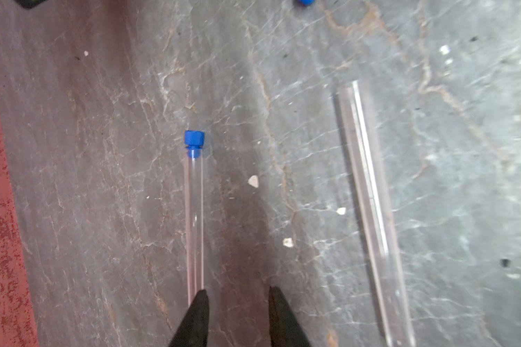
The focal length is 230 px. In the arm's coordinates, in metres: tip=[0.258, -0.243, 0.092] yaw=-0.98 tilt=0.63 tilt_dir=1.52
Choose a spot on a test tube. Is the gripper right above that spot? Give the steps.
Test tube: pixel (358, 115)
Going straight down, the gripper lands at: (298, 232)
Offset right in the picture ≈ 0.034 m
Offset up in the picture ≈ 0.075 m
Picture right, in the arm's axes = (cos(yaw), sin(yaw)) = (cos(-0.98), sin(-0.98)) = (0.557, -0.830)
Picture up, in the arm's axes = (-sin(yaw), cos(yaw)) = (0.830, 0.557)
Move = offset right × picture right + offset up × picture up = 0.034 × (0.557, -0.830) + 0.075 × (0.830, 0.557) = (0.081, 0.014) m
Target = tip + move = (0.258, -0.243) + (0.081, 0.014) = (0.339, -0.229) m
Distance to move = √(0.081² + 0.014²) = 0.082 m
Lined up (within 0.02 m)? 0.082 ≥ 0.02, so no
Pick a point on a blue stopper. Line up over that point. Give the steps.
Blue stopper: pixel (193, 136)
Going straight down, the gripper lands at: (298, 232)
Offset right in the picture ≈ -0.082 m
Offset up in the picture ≈ 0.063 m
Picture right, in the arm's axes = (cos(yaw), sin(yaw)) = (cos(-0.98), sin(-0.98)) = (0.557, -0.830)
Picture up, in the arm's axes = (-sin(yaw), cos(yaw)) = (0.830, 0.557)
Move = offset right × picture right + offset up × picture up = -0.082 × (0.557, -0.830) + 0.063 × (0.830, 0.557) = (0.007, 0.103) m
Target = tip + move = (0.258, -0.243) + (0.007, 0.103) = (0.265, -0.140) m
Distance to move = √(0.007² + 0.103²) = 0.103 m
Lined up before the move (within 0.02 m)? 0.103 ≥ 0.02, so no
